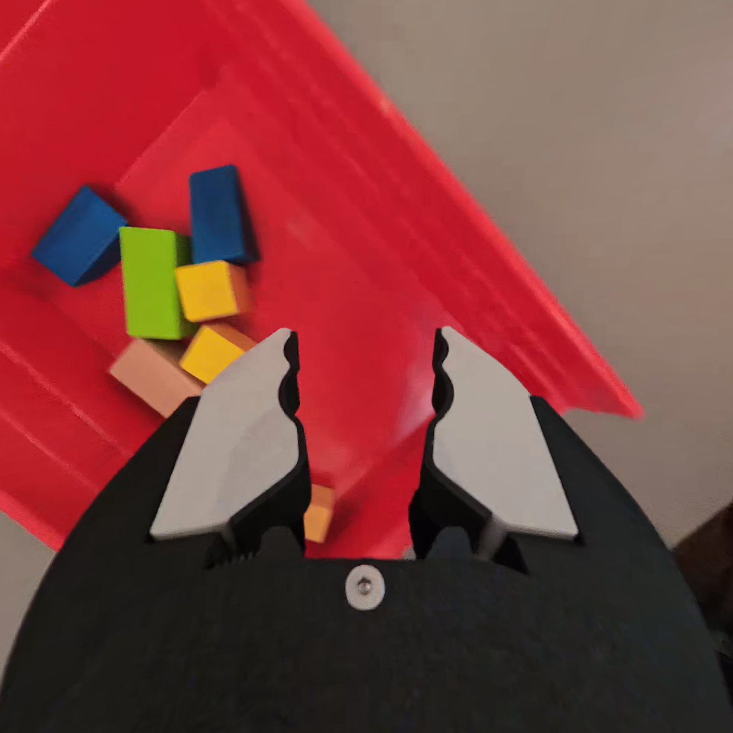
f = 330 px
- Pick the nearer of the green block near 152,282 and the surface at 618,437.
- The green block near 152,282
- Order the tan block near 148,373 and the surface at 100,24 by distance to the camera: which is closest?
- The surface at 100,24
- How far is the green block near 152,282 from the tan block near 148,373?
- 0.053 meters
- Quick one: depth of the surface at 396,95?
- 0.201 meters
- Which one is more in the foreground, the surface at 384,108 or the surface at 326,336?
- The surface at 384,108
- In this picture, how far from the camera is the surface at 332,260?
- 0.217 meters
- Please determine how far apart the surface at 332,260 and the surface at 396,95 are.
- 0.108 meters
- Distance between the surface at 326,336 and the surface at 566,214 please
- 0.180 meters
